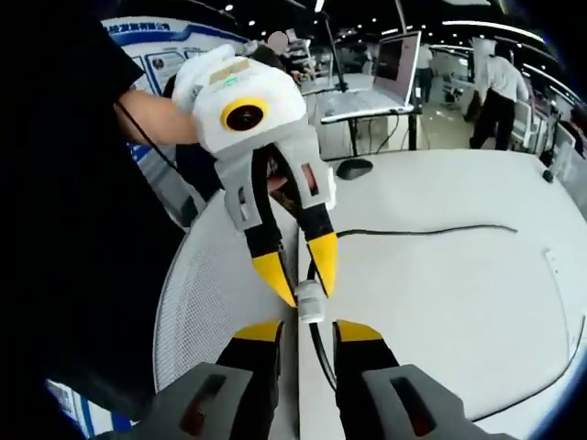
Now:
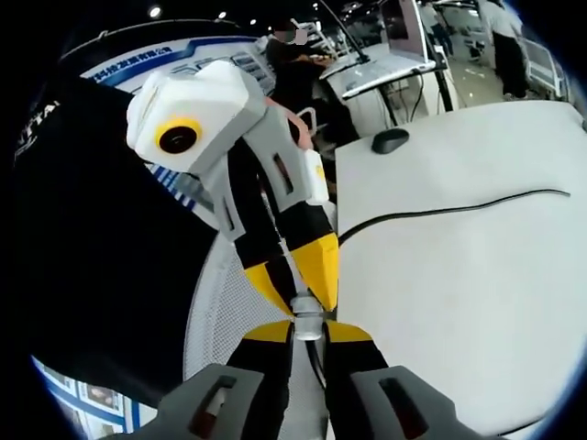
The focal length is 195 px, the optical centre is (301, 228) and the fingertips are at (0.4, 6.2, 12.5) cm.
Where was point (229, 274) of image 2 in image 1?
[200, 272]
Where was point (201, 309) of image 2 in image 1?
[171, 306]
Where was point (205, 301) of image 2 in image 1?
[176, 298]
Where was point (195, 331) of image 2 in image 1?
[166, 329]
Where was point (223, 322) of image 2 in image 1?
[193, 320]
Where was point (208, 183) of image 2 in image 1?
[224, 172]
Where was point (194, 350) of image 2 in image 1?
[166, 349]
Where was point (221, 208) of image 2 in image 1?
[236, 198]
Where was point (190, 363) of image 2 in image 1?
[162, 362]
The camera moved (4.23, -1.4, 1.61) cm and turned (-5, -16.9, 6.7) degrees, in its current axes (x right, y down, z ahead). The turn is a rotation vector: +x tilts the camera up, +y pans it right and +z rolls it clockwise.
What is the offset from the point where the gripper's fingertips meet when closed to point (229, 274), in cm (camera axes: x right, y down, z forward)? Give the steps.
Match in image 1: (200, 272)
Lens distortion: too large to triangulate
Depth ≈ 24.9 cm
Right of the camera ≈ -9.8 cm
Down from the camera ≈ 6.4 cm
From the fingertips = (right, down, depth) - fingertips = (-9.8, 6.4, 24.9) - (0.4, 6.2, 12.5) = (-10.2, 0.2, 12.4) cm
Would the fingertips close on that exact spot? no
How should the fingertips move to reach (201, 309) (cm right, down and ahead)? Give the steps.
Match in image 1: (171, 306)
Lens distortion: too large to triangulate
Depth ≈ 20.5 cm
Right of the camera ≈ -12.5 cm
Down from the camera ≈ 10.2 cm
From the fingertips = (right, down, depth) - fingertips = (-12.5, 10.2, 20.5) - (0.4, 6.2, 12.5) = (-12.9, 4.0, 8.0) cm
Would the fingertips close on that exact spot? no
